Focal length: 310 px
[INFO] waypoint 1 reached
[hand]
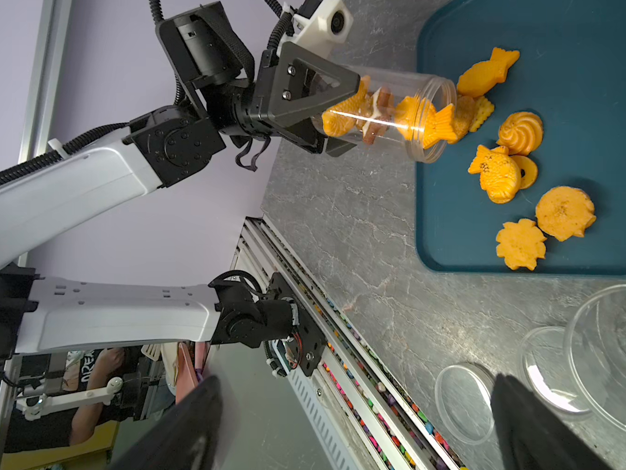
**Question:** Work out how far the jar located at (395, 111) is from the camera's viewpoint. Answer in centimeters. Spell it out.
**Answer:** twenty-three centimetres

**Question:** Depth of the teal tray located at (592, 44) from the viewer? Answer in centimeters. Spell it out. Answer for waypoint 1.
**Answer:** twenty-three centimetres

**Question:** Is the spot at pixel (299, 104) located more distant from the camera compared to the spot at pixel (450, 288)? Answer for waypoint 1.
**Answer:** no

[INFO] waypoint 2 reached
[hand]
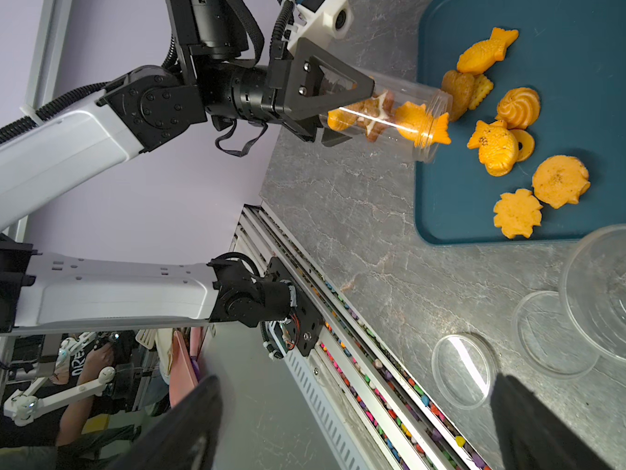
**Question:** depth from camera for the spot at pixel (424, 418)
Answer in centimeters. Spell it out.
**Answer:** thirty-six centimetres

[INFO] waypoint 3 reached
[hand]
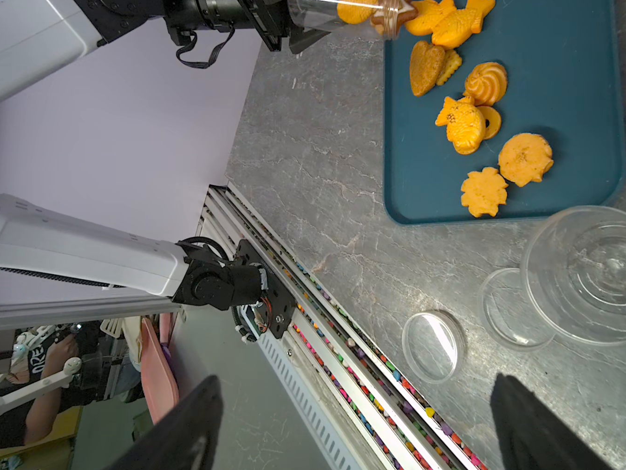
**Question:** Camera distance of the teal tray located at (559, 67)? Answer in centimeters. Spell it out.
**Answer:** twenty-three centimetres

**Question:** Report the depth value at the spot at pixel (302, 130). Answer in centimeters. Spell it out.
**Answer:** fifty-two centimetres

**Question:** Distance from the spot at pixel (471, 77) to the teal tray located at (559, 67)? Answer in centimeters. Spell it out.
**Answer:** seven centimetres

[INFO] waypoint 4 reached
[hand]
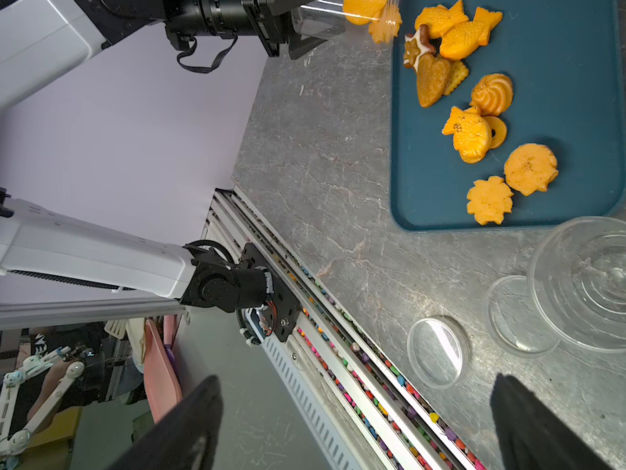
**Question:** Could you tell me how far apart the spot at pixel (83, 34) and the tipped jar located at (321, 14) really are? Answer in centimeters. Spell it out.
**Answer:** twenty-two centimetres

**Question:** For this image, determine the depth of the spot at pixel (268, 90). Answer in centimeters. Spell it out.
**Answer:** sixty-four centimetres

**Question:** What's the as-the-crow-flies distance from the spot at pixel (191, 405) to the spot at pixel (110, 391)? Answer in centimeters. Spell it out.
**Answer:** one hundred forty-eight centimetres

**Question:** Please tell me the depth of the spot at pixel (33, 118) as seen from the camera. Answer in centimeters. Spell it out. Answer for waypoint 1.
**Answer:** fifty-three centimetres

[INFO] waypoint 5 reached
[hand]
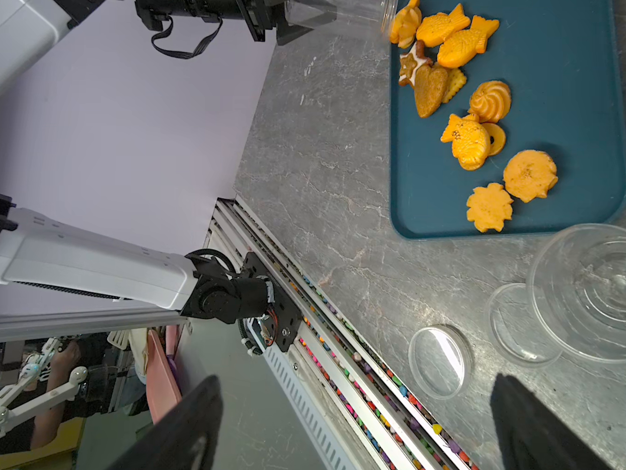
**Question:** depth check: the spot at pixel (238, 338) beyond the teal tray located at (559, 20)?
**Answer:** yes

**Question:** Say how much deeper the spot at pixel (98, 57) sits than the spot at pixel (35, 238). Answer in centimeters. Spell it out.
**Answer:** twenty-two centimetres

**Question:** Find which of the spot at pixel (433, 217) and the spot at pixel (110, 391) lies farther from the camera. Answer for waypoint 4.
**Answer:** the spot at pixel (110, 391)

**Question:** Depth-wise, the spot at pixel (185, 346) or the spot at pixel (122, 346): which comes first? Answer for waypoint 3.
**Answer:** the spot at pixel (185, 346)

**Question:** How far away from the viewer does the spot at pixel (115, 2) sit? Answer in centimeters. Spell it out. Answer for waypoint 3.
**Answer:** thirty centimetres

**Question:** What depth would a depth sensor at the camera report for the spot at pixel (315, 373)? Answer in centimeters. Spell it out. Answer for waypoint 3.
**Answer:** forty-six centimetres

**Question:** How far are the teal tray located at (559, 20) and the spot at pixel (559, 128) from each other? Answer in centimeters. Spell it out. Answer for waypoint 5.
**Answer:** nine centimetres

